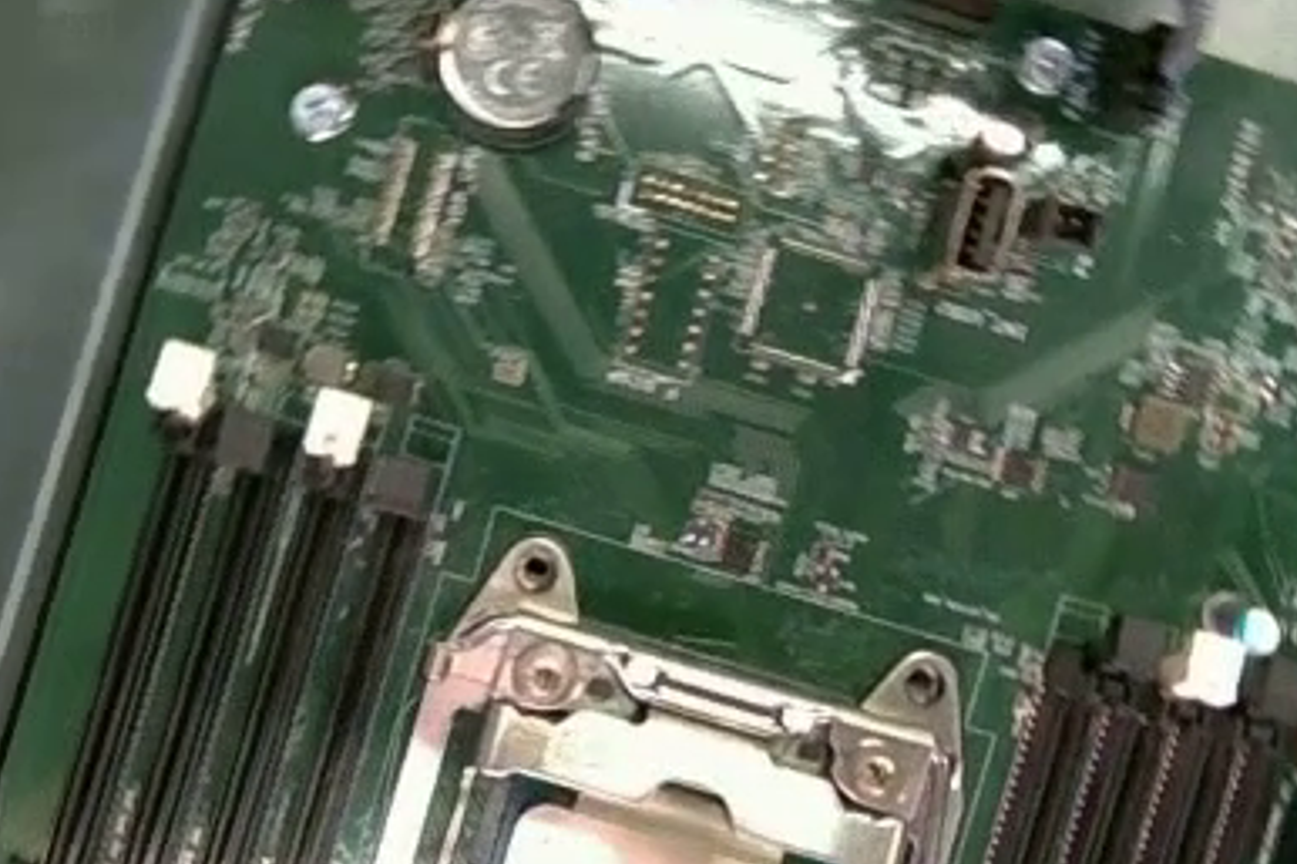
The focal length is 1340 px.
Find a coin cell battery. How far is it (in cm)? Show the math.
Pixel: (519, 55)
Opposite edges: (465, 0), (573, 120)
Apparent size = sqrt((573 - 465)^2 + (120 - 0)^2) = 161 px
True size: about 2.2 cm
Distance = focal length * true size / apparent size = 1340 * 2.2 / 161 = 18.3 cm
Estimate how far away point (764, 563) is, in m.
0.184
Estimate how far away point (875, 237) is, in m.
0.185
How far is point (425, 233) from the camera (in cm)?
18.4
